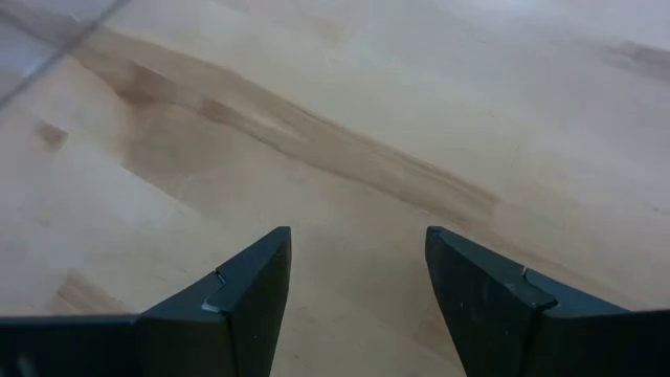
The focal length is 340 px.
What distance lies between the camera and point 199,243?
13.1cm

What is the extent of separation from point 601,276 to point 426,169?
0.064m

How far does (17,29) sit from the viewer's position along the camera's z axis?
0.586 feet

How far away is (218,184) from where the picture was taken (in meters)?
0.136

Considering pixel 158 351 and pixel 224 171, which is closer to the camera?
pixel 158 351

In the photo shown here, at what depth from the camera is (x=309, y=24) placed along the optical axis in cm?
14.9

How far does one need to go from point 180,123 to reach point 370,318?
111 mm

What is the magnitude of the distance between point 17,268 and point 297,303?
0.399 ft

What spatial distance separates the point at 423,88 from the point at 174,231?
0.369ft

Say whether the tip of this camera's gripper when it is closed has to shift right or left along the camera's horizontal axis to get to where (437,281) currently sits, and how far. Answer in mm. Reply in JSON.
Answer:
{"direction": "right", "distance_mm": 19}

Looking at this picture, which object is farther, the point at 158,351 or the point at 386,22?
the point at 386,22

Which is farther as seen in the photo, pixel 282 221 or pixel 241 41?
pixel 241 41

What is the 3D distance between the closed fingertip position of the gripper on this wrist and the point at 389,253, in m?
0.013

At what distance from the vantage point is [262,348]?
77 mm

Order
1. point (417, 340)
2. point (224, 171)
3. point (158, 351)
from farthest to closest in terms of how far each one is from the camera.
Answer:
point (224, 171), point (417, 340), point (158, 351)

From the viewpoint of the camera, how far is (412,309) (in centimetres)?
11.2

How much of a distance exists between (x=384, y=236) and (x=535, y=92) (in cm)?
7.7

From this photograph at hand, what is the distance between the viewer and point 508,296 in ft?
0.214

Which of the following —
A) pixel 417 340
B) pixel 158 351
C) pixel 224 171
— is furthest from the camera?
pixel 224 171

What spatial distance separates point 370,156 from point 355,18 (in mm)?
64

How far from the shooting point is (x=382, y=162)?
12.7 centimetres

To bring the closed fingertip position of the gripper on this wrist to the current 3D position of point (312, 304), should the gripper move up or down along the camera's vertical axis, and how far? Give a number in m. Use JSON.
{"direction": "down", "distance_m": 0.022}

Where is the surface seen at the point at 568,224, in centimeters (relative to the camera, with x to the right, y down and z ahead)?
(7.7, 1.2, 11.1)

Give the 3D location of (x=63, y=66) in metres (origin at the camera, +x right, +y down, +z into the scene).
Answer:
(-0.134, -0.060, 0.167)

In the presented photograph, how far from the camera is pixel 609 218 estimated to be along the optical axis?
109 mm

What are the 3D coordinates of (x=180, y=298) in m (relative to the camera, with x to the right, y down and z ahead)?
(-0.028, 0.021, 0.063)

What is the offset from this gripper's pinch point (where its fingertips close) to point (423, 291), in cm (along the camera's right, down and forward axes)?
(1.9, 1.6, 0.4)
